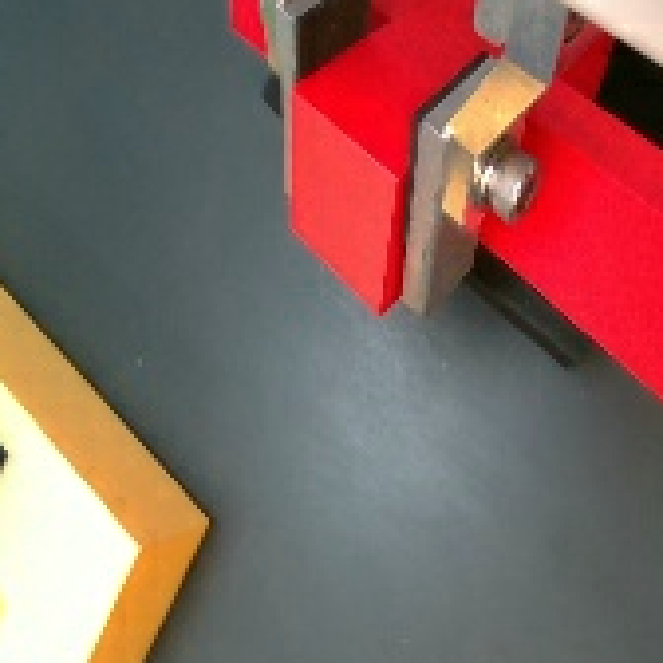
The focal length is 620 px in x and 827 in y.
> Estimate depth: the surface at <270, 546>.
About 9.8 inches.
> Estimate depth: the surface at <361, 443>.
About 9.5 inches.
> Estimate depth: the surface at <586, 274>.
About 5.5 inches.
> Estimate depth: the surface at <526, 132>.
About 5.6 inches.
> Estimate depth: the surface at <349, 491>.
About 9.5 inches.
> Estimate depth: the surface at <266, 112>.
About 10.3 inches.
